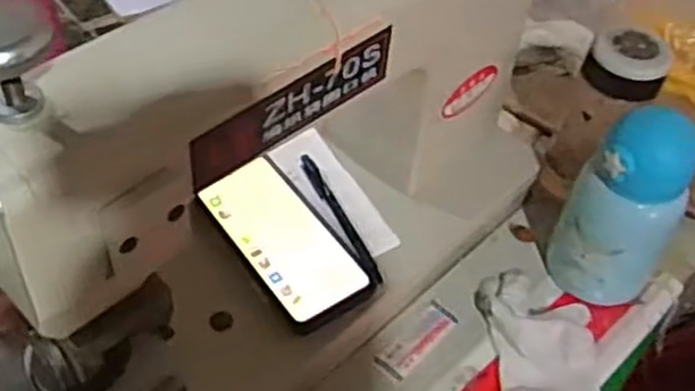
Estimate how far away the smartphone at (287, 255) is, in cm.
66.3
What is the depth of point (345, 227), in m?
0.68
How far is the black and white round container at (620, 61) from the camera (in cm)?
66.5
